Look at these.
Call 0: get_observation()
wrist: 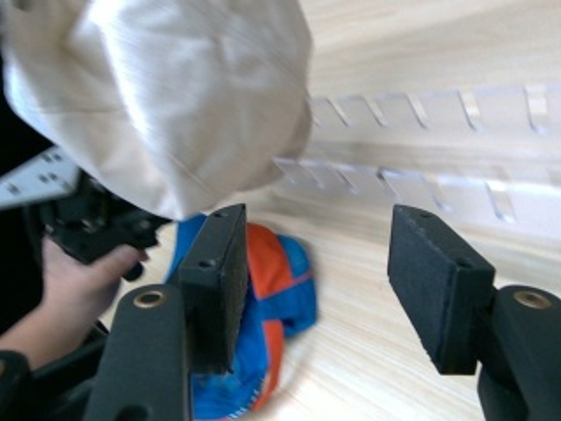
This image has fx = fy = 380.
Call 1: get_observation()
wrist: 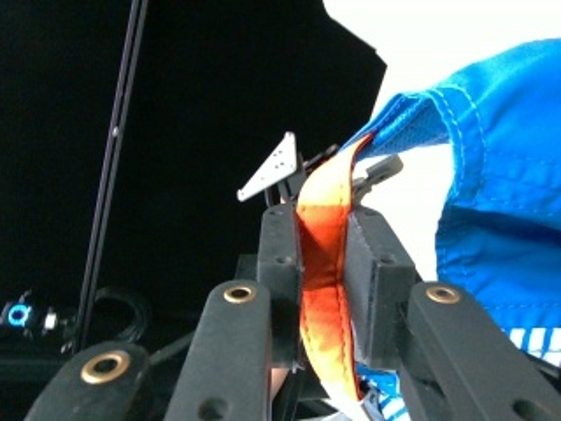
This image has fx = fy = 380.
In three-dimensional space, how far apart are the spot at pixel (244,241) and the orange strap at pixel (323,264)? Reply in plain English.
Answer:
About 130.2 cm apart.
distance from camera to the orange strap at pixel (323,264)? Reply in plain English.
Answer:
It's about 11.9 cm away.
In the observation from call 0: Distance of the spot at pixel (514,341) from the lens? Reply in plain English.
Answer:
The depth is 5.9 cm.
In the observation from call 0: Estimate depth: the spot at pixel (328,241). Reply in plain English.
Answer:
About 34.7 cm from the camera.
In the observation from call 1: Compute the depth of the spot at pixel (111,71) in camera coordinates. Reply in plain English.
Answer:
I'd say 104.3 cm.
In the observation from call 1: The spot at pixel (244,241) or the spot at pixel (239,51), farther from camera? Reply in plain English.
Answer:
The spot at pixel (244,241) is the farther one.
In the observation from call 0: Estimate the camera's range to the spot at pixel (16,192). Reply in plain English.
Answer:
Looks like 27.8 cm.
